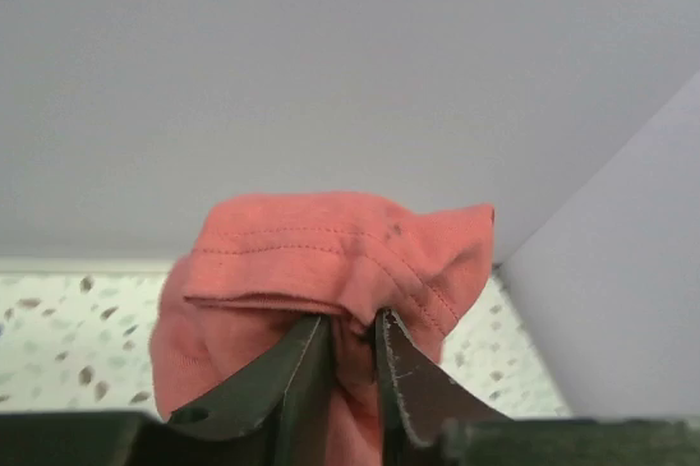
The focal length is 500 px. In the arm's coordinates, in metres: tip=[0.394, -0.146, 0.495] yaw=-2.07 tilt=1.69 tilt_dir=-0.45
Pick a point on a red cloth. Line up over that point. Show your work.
Red cloth: pixel (344, 255)
Where the gripper would land: (352, 313)
Offset right in the image ~ -0.011 m
Offset up in the image ~ 0.003 m
Image right, in the arm's axes = (cos(yaw), sin(yaw)) = (cos(-2.07), sin(-2.07)) = (-0.479, -0.878)
Image up, in the arm's axes = (-sin(yaw), cos(yaw)) = (0.878, -0.479)
Move = offset right * image right + offset up * image up = -0.011 * (-0.479, -0.878) + 0.003 * (0.878, -0.479) = (0.008, 0.008) m
New position = tip + move = (0.394, -0.146) + (0.008, 0.008) = (0.402, -0.138) m
Distance to move = sqrt(0.008**2 + 0.008**2) = 0.011 m
Lined up before moving (within 0.02 m)? 0.011 < 0.02, so yes
